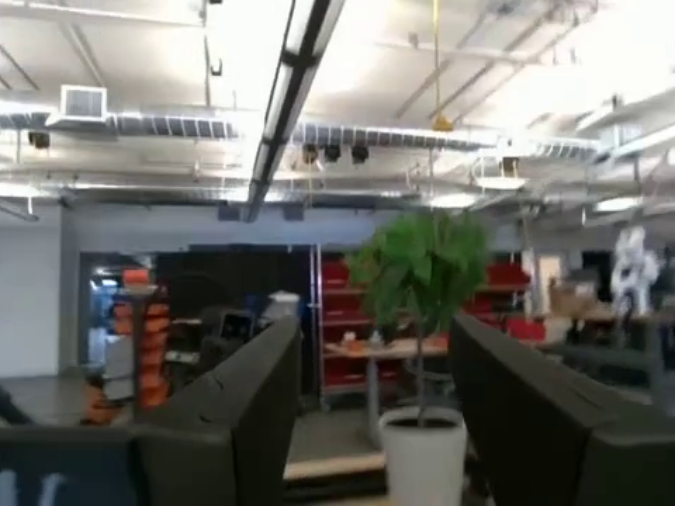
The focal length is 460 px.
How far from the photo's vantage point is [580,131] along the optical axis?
4640 millimetres

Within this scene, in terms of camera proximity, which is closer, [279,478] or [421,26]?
[279,478]

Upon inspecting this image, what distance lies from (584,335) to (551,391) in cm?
414.9

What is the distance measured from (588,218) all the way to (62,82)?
5.647m

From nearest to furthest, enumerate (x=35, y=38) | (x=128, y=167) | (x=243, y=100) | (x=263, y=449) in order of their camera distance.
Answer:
1. (x=263, y=449)
2. (x=35, y=38)
3. (x=243, y=100)
4. (x=128, y=167)

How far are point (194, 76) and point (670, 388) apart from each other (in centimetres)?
411.3

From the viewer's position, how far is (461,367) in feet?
0.319

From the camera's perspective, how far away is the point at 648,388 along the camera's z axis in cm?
305.0

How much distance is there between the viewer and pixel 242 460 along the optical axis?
0.062 metres

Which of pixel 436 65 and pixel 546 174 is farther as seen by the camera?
pixel 546 174

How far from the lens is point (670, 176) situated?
16.937 ft

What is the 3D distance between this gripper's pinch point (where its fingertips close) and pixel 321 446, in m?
3.514

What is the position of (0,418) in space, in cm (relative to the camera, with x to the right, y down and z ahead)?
(-47.4, 23.2, 62.5)

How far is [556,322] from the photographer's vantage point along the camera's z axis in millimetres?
3707

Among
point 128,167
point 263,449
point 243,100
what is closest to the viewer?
point 263,449

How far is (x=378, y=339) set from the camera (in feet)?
11.127

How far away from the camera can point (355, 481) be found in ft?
2.482

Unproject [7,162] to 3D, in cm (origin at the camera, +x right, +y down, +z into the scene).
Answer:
(-328.2, -90.2, 443.2)

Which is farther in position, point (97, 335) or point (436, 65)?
point (97, 335)

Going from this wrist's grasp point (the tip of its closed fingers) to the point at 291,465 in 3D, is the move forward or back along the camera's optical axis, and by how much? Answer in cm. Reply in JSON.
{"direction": "forward", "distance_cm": 73.0}

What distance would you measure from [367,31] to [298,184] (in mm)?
2198

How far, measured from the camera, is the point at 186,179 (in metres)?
5.095

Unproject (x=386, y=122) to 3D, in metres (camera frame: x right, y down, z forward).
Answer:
(0.459, -1.236, 4.338)

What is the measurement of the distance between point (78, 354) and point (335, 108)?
3742 mm

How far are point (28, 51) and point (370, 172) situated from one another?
3.336 metres

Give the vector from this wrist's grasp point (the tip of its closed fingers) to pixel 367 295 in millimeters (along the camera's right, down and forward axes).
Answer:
(35, 43, 551)

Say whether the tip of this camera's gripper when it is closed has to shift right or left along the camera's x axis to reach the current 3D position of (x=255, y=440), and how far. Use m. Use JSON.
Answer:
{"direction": "left", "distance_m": 0.021}
